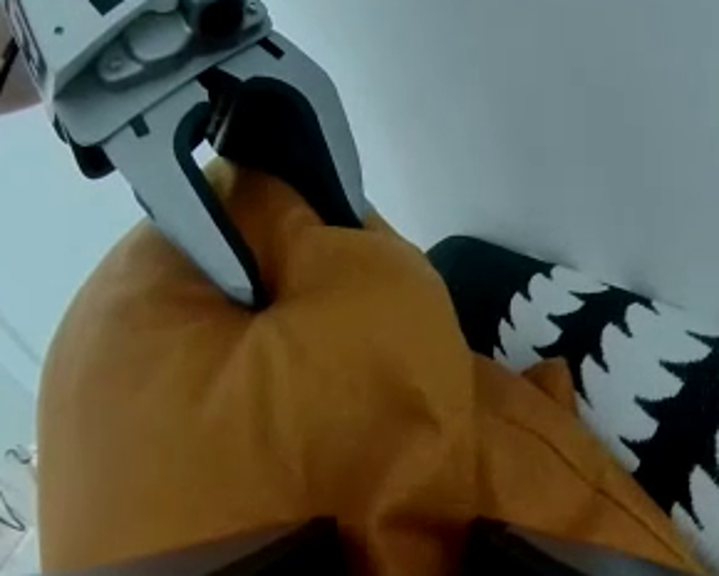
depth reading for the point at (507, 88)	189mm
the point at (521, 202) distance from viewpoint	234mm
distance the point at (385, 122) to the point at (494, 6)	222mm
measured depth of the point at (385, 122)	376mm
